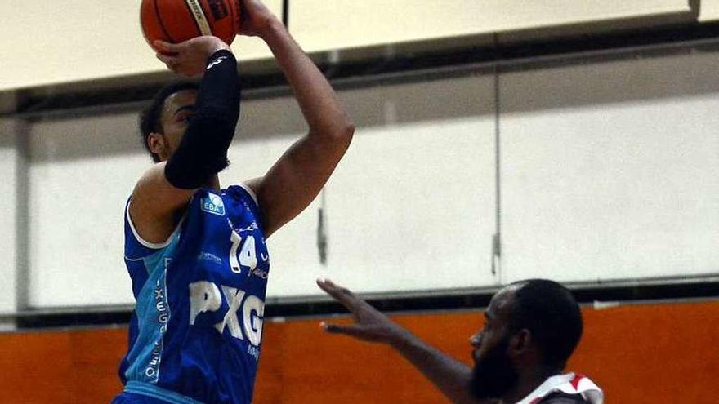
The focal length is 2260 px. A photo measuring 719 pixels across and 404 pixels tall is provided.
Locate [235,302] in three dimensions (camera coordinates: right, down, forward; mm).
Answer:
(-321, 261, 5859)

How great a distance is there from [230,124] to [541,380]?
40.8 inches

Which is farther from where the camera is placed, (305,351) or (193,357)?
(305,351)

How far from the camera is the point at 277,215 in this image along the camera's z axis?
6.61 metres

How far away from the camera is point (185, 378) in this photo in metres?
5.64

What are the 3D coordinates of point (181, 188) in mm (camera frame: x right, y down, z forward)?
(-432, -34, 5488)

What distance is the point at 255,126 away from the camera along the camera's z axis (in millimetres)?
15125

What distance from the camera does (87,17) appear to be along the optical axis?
15633 mm

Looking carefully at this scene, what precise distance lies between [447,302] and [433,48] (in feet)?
5.59

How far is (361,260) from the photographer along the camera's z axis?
14.1 metres

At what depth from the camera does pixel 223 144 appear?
17.8ft

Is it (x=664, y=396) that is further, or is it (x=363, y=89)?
(x=363, y=89)

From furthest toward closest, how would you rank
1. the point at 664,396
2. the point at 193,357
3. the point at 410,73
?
the point at 410,73, the point at 664,396, the point at 193,357

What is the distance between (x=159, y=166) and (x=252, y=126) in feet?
30.8

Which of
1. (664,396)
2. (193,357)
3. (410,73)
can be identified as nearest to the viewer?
(193,357)

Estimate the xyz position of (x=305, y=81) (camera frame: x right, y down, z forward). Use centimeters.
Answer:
(-15, -34, 645)

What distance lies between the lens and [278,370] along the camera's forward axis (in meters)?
13.7

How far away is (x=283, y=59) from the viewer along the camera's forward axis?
255 inches

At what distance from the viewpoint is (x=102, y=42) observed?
15.4 metres

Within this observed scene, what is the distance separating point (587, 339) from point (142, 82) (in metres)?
4.82

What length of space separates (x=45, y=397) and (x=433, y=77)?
3.39m

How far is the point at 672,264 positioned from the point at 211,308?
7.22 metres

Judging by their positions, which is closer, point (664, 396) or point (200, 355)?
point (200, 355)
